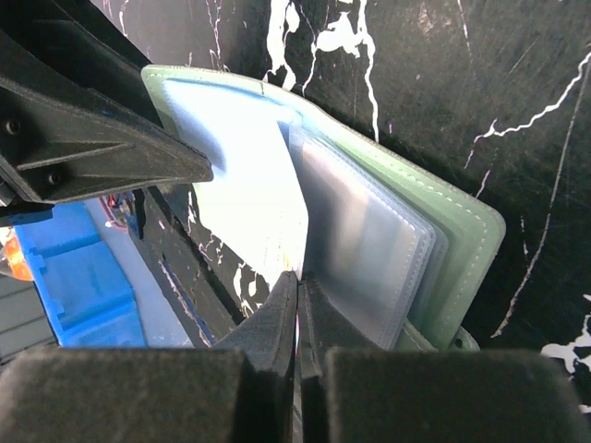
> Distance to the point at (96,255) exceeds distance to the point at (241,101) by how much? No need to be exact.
Along the optical axis, the point at (96,255) is offset behind the point at (241,101) by 487 millimetres.
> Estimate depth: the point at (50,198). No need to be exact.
In camera coordinates, the point at (50,198) has a depth of 184 millimetres.
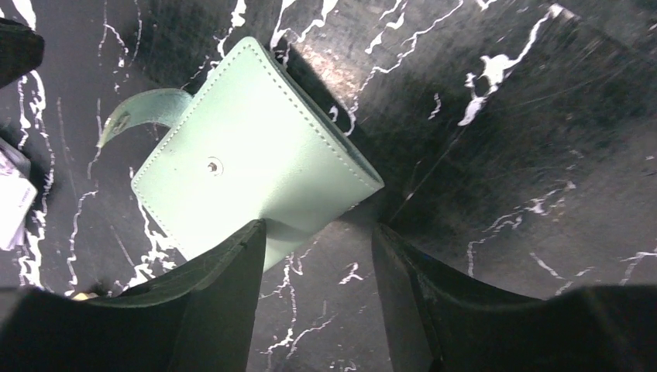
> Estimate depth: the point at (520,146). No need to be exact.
In camera coordinates, the point at (520,146) has a depth of 121 millimetres.
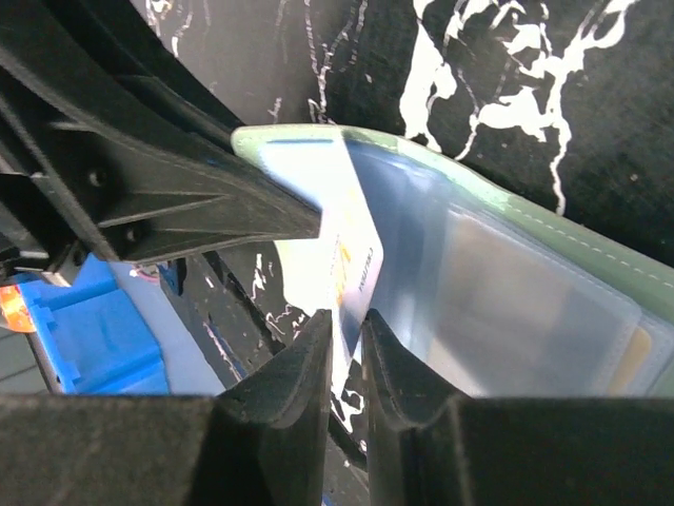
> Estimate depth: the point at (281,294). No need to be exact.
In camera coordinates, the point at (281,294) has a depth of 253 millimetres.
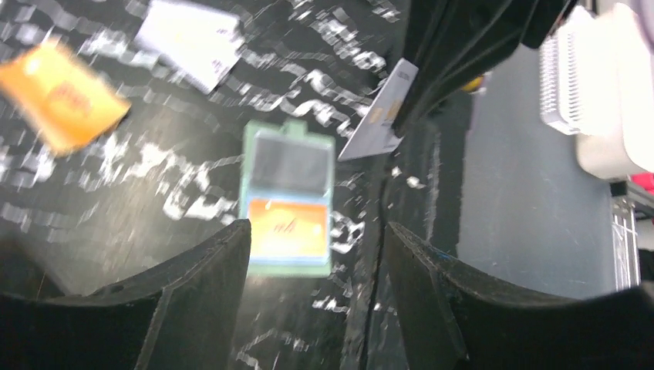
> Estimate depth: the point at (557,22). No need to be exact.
In camera coordinates, the point at (557,22) has a depth of 155 millimetres.
